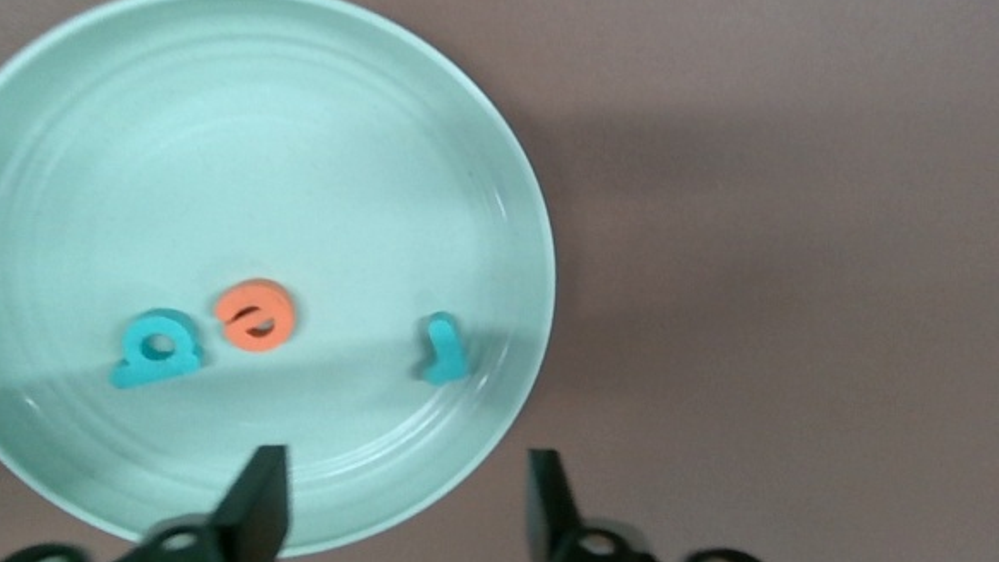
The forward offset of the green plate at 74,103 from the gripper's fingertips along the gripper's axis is 4.9 centimetres.
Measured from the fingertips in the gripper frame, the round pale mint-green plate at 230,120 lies 6.2 centimetres left, 9.2 centimetres up and 6.3 centimetres forward.
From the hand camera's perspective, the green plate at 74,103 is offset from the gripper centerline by 9.7 centimetres up.
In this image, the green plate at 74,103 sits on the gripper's left.
